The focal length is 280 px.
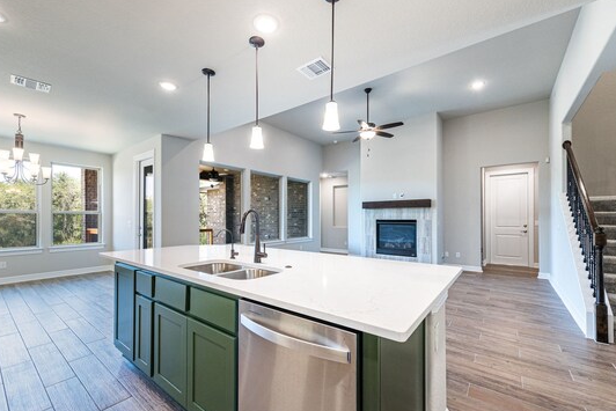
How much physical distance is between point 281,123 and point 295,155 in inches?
44.5

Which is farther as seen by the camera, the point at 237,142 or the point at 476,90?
the point at 237,142

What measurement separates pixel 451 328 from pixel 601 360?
1.11 m

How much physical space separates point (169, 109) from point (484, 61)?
13.9ft

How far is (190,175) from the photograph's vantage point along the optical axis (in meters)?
5.00

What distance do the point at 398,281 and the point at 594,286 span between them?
2.76m

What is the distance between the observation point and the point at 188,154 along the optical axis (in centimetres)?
503

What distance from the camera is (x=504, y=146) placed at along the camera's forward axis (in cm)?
585

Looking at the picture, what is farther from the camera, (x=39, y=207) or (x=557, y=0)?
(x=39, y=207)

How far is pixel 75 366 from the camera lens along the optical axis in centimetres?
218

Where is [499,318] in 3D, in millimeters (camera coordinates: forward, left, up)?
(3251, -2196, -1318)

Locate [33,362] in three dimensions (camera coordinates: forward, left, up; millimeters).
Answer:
(2226, 2316, -1327)

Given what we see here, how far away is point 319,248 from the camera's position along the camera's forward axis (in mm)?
8131

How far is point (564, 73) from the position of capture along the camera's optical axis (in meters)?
4.01

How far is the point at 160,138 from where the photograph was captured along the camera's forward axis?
472 cm

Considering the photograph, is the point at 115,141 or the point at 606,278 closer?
the point at 606,278

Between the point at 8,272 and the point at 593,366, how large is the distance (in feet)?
26.4

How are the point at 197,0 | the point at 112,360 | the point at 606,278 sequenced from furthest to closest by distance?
the point at 606,278
the point at 112,360
the point at 197,0

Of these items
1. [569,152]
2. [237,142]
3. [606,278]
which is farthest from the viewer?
[237,142]

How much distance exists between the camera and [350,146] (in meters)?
8.01

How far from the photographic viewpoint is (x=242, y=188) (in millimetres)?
6170

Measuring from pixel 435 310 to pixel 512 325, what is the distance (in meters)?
2.45

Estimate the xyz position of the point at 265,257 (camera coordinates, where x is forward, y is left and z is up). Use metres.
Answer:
(2.30, 0.36, -0.44)
